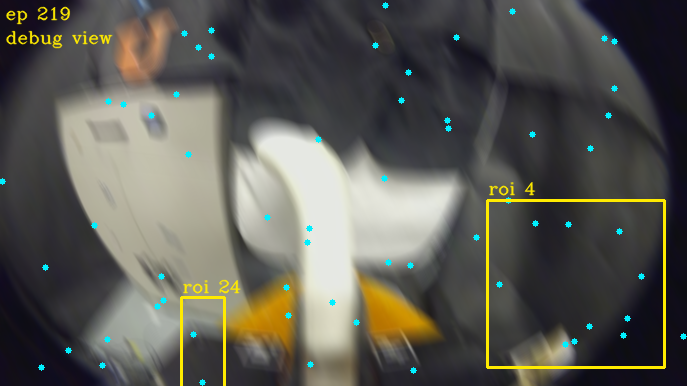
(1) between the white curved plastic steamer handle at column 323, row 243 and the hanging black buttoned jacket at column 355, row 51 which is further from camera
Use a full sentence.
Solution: From the camera's viewpoint, the farther of the white curved plastic steamer handle at column 323, row 243 and the hanging black buttoned jacket at column 355, row 51 is the hanging black buttoned jacket.
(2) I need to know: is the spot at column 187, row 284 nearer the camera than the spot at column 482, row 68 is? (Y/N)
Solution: N
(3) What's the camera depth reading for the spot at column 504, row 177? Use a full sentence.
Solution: Along the camera's viewing axis, the spot at column 504, row 177 is 73.1 cm out.
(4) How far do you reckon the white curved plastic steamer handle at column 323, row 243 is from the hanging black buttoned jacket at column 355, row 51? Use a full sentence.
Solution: Measured point to point, the white curved plastic steamer handle at column 323, row 243 and the hanging black buttoned jacket at column 355, row 51 are 23.8 cm apart.
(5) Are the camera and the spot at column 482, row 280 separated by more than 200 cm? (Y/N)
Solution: N
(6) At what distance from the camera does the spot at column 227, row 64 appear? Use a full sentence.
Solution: The range from the camera to the spot at column 227, row 64 is 21.0 cm.
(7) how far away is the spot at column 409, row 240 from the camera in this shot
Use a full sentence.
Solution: From where the picture was taken, the spot at column 409, row 240 is about 33.3 cm away.
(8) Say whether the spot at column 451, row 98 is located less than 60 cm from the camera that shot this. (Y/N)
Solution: Y
